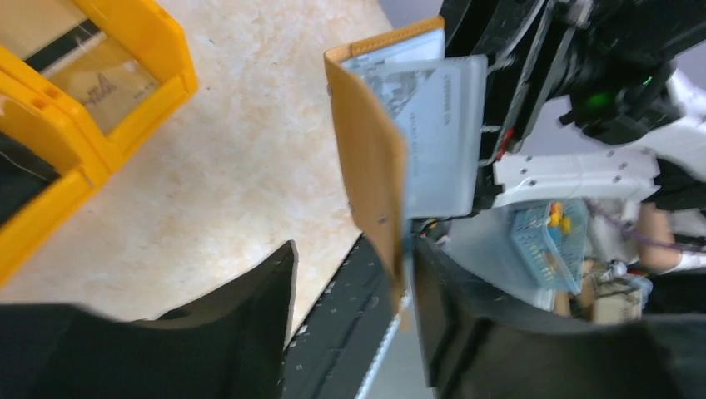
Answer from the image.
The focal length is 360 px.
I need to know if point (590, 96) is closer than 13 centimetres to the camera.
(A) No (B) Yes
A
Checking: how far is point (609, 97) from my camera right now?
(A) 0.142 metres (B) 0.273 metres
B
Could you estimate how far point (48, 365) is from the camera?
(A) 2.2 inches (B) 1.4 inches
B
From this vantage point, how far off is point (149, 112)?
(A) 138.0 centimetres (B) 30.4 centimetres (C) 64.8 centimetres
B
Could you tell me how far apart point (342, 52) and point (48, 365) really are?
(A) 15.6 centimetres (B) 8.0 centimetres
A
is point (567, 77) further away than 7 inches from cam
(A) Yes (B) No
A
